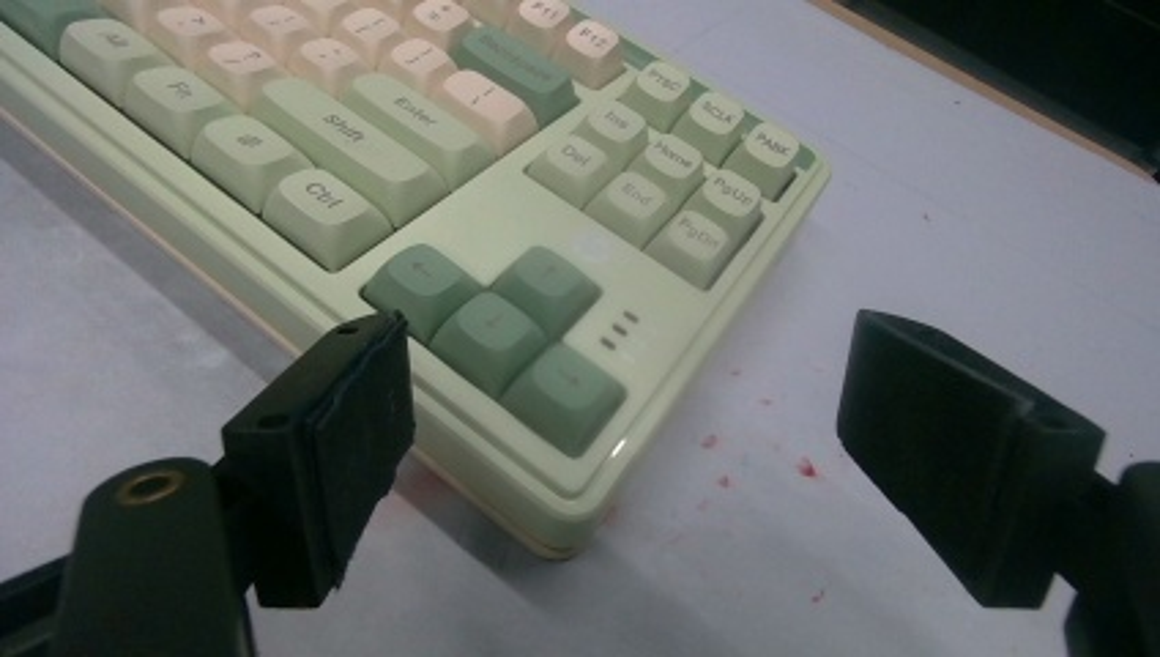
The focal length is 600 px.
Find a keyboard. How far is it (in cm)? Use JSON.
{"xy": [452, 162], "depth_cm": 14.7}
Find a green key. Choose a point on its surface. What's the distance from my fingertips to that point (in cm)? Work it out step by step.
Where the fingertips would meet: pixel (625, 363), depth ≈ 11.2 cm
Green key: pixel (493, 53), depth ≈ 17.2 cm
Forward = object depth - fingertip depth = 17.2 - 11.2 = 6.0 cm
Right of the fingertips ≈ -3.3 cm
Down from the fingertips ≈ -8.6 cm
Distance = sqrt(forward^2 + right^2 + down^2) = sqrt(6.0^2 + (-3.3)^2 + (-8.6)^2) = 11.0 cm
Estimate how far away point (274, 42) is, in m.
0.157
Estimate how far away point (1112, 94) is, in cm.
127.1
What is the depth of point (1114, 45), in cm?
122.4
